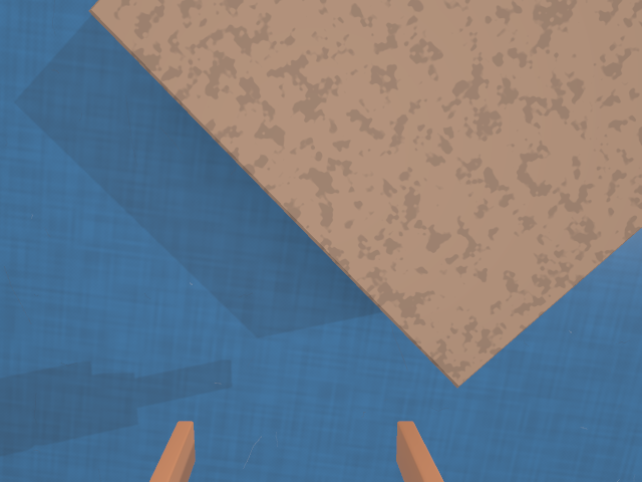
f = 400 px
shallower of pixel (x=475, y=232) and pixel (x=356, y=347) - Pixel (x=475, y=232)
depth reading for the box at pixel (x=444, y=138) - 11.2cm
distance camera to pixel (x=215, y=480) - 20.0cm
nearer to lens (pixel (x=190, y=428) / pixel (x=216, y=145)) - Pixel (x=190, y=428)
